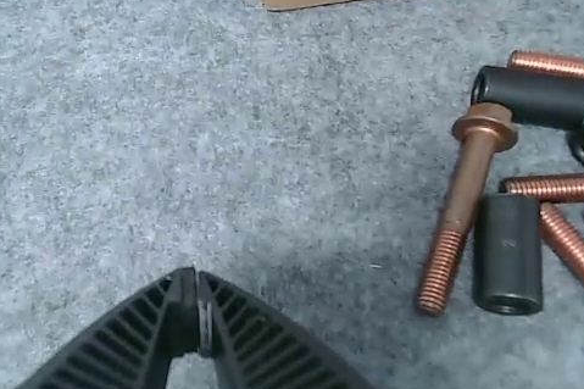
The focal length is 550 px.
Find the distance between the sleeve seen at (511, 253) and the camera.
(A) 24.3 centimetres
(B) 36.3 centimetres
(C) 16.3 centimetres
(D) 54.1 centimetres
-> (C) 16.3 centimetres
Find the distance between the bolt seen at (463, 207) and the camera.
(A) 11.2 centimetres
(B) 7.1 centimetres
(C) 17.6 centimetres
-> (C) 17.6 centimetres
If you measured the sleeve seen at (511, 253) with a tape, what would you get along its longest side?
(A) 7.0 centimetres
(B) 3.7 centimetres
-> (B) 3.7 centimetres
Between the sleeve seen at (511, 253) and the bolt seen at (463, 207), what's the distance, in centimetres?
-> 2.0 centimetres
